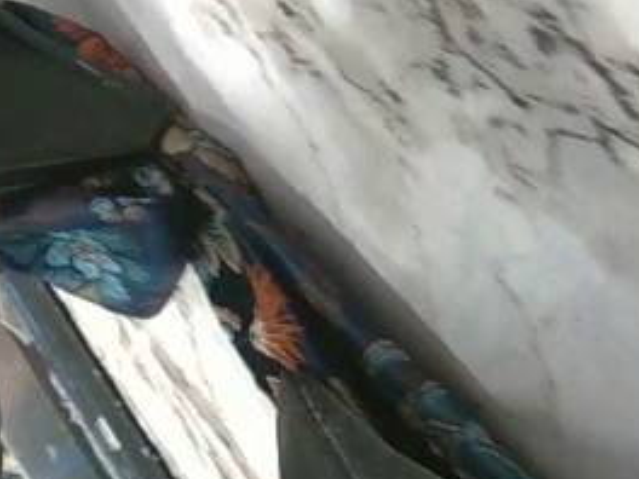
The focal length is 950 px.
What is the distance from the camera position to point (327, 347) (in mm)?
160

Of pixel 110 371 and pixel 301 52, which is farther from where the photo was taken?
pixel 110 371

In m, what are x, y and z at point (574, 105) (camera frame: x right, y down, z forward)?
(0.025, -0.013, 0.100)

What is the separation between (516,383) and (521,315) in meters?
0.013

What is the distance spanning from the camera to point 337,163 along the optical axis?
141 mm

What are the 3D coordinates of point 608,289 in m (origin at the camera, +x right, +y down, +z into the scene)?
(0.031, 0.005, 0.109)

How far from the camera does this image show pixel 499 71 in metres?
0.106

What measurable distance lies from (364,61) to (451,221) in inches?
0.92

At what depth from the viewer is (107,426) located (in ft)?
1.347

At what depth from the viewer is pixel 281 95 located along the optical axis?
0.145 m

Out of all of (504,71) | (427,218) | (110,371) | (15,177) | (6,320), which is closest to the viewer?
(504,71)

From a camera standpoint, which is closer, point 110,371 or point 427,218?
point 427,218

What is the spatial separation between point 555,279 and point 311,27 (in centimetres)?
4.6

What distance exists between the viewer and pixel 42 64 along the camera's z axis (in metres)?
0.165

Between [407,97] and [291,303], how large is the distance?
5.3 centimetres

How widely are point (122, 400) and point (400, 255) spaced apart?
0.249 metres

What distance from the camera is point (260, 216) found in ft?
0.536

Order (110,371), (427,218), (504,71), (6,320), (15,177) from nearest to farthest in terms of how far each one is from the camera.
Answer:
(504,71) < (427,218) < (15,177) < (110,371) < (6,320)

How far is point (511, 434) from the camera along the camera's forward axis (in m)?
0.139

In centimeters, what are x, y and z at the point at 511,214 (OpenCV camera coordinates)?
(2.2, -0.3, 11.5)

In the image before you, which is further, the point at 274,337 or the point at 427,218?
the point at 274,337

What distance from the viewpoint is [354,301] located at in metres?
0.158

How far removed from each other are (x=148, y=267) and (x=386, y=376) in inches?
1.86
